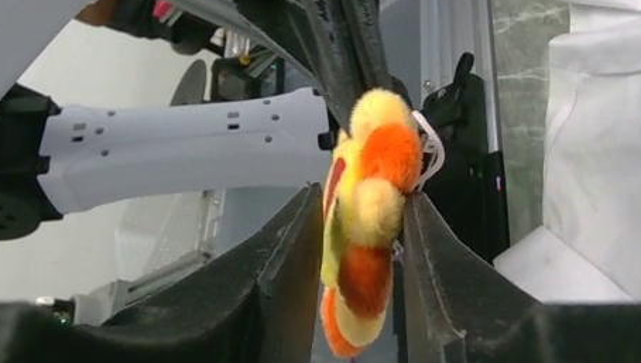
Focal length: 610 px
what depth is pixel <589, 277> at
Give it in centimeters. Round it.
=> About 39 centimeters.
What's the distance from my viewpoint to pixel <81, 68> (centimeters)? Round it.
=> About 261 centimeters.
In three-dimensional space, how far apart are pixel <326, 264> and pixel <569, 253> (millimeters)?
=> About 314 millimeters.
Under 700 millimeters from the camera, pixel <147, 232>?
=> No.
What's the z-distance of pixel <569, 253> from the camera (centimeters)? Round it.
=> About 40 centimeters.
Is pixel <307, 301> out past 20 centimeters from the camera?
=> No.
